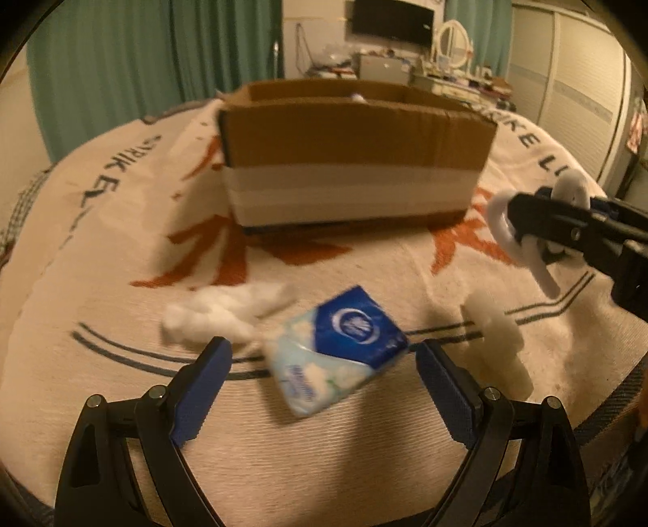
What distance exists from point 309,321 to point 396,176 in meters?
0.11

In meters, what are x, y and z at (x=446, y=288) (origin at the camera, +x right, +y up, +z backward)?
(0.090, -0.012, -0.165)

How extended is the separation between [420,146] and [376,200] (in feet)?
0.17

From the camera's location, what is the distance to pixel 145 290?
156mm

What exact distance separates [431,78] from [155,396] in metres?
2.20

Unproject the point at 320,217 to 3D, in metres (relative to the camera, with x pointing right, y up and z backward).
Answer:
(-0.001, 0.039, -0.174)

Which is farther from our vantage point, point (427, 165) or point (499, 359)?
point (427, 165)

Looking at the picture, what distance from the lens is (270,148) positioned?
0.13 m

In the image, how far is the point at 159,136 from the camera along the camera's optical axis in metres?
0.37

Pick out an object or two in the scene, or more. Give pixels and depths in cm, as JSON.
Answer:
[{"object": "blanket", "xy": [122, 264], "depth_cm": 16.6}]

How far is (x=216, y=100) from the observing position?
45.5 centimetres

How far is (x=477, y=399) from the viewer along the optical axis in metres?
0.06

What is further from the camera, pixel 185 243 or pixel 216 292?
pixel 185 243

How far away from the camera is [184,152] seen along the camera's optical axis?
30.8 centimetres

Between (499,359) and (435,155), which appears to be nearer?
(499,359)

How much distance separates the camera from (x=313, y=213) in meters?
0.17

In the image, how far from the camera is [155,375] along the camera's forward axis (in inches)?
4.52

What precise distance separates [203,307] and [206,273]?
54mm
